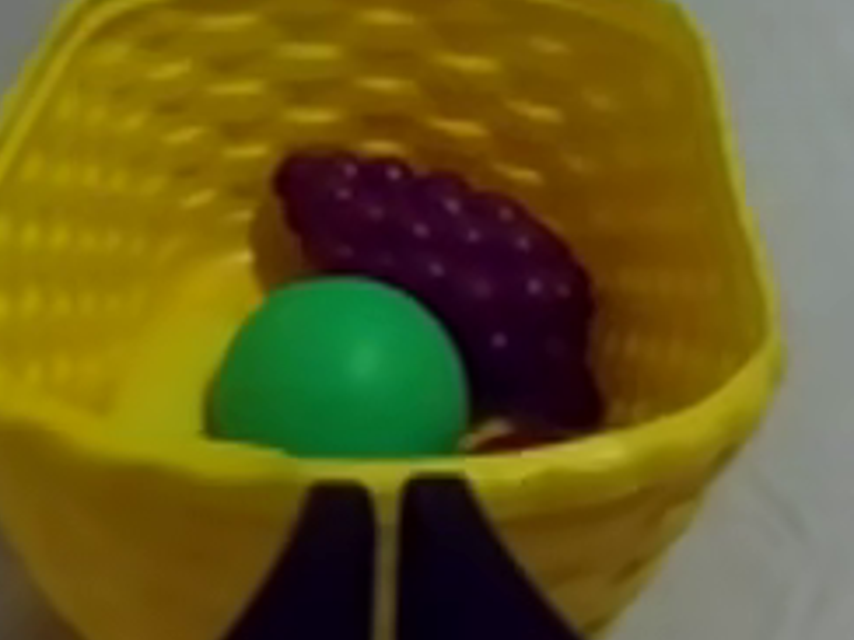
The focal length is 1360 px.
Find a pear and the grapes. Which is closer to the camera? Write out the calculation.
Pear: pixel (337, 372), depth ≈ 34.7 cm
Grapes: pixel (446, 264), depth ≈ 41.2 cm
Comparison: 34.7 < 41.2
Closer: pear
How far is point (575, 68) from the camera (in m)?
0.43
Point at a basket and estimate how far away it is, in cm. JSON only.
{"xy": [96, 536], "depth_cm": 27.7}
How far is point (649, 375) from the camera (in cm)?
38.0
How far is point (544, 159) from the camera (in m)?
0.45
